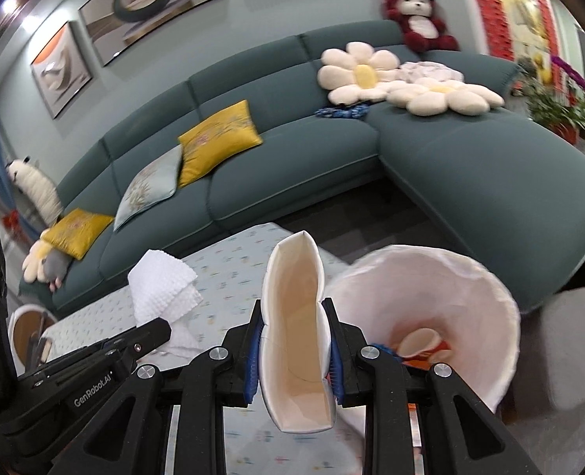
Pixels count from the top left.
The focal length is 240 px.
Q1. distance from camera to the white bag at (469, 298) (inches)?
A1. about 10.6 in

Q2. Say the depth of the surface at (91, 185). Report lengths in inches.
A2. about 49.1 in

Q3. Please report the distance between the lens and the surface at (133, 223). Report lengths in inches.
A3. about 37.9 in

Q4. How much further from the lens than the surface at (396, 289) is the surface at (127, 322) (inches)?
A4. about 3.9 in

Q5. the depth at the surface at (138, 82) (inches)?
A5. about 43.3 in

